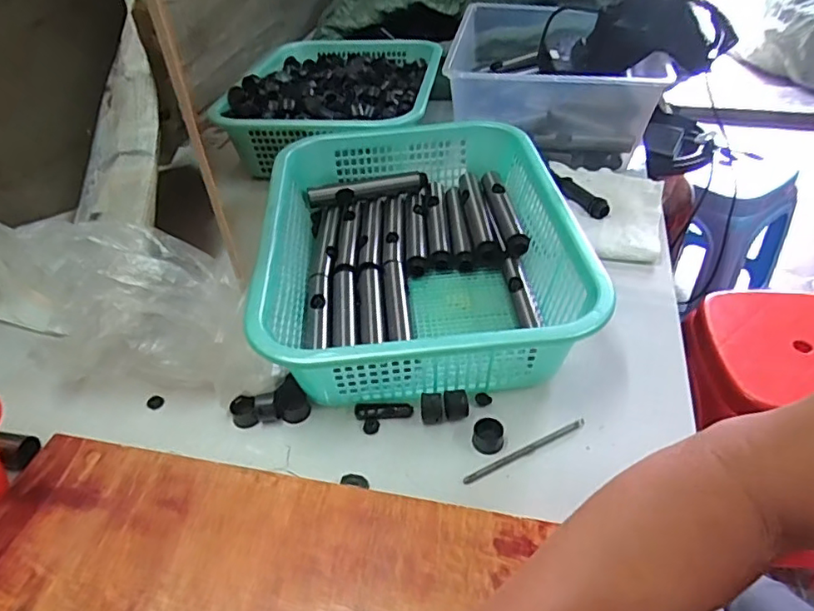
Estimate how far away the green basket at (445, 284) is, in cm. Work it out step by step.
Opposite edges: (247, 291), (615, 291)
Physical span ≈ 38.1 cm
Apparent span = 615 − 247 = 368 px
Focal length ≈ 560 px
Depth = focal length × physical span ÷ apparent span = 560 × 38.1 ÷ 368 = 58.0 cm
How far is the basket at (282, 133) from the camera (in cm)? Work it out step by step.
Opposite edges: (224, 131), (442, 49)
Physical span ≈ 36.8 cm
Apparent span = √((442 − 224)² + (131 − 49)²) = 233 px
Depth = focal length × physical span ÷ apparent span = 560 × 36.8 ÷ 233 = 88.4 cm
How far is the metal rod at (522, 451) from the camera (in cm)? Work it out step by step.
Opposite edges: (463, 482), (584, 421)
Physical span ≈ 11.1 cm
Apparent span = √((584 − 463)² + (482 − 421)²) = 136 px
Depth = focal length × physical span ÷ apparent span = 560 × 11.1 ÷ 136 = 45.7 cm
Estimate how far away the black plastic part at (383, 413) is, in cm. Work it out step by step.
Opposite edges: (354, 414), (413, 412)
Physical span ≈ 5.2 cm
Apparent span = √((413 − 354)² + (414 − 412)²) = 59 px
Depth = focal length × physical span ÷ apparent span = 560 × 5.2 ÷ 59 = 49.4 cm
